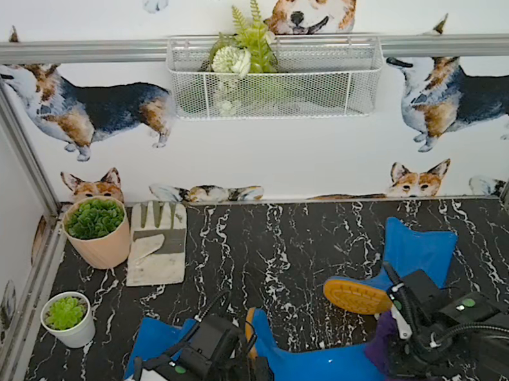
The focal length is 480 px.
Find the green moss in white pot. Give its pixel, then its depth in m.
(63, 314), 0.910 m
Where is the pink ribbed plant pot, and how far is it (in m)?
(96, 228), 1.043 m
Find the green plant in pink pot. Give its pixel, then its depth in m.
(91, 219), 1.042 m
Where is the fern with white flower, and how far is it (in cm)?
(243, 63), 82.9 cm
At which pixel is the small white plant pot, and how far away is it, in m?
(67, 316), 0.915 m
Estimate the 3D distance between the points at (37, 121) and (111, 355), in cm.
55.1
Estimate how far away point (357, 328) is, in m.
1.01
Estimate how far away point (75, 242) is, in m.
1.03
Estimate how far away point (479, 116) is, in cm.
110.6
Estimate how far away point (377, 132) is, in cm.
112.3
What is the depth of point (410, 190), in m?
1.27
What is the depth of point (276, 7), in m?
0.91
